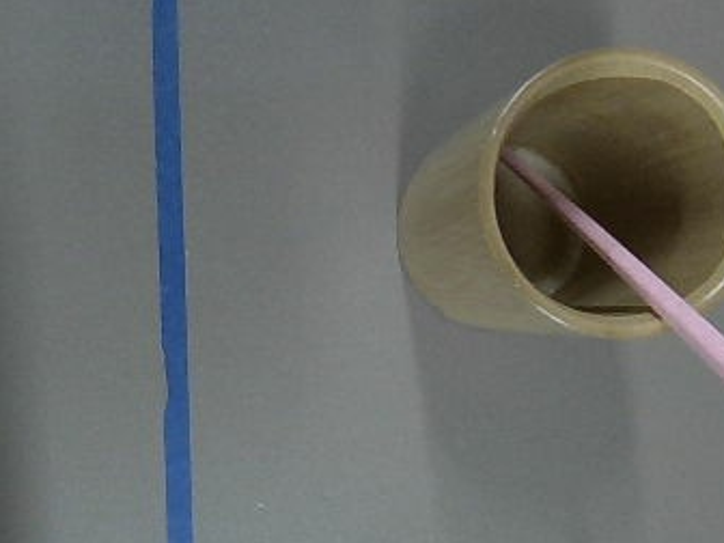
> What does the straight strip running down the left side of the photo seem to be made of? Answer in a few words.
Adhesive tape
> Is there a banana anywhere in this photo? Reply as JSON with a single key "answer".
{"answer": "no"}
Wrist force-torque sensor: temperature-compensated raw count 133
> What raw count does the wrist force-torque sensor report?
The wrist force-torque sensor reports a raw count of 133.
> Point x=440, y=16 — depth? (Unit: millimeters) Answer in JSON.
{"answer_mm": 405}
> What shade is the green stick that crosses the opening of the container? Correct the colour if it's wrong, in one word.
Pink
